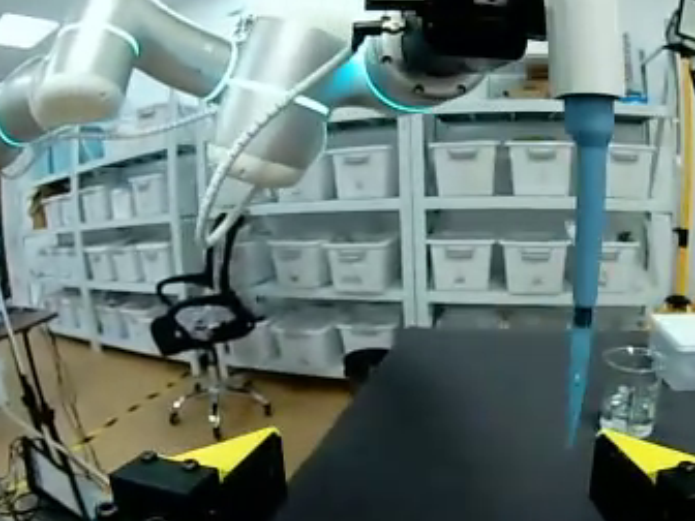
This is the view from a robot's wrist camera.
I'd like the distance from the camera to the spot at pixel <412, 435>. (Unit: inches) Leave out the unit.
16.8
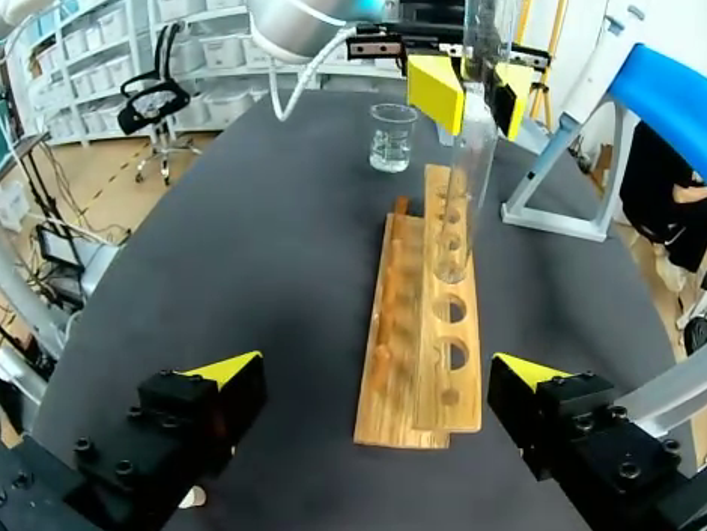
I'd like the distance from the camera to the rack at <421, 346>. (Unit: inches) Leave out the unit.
6.7
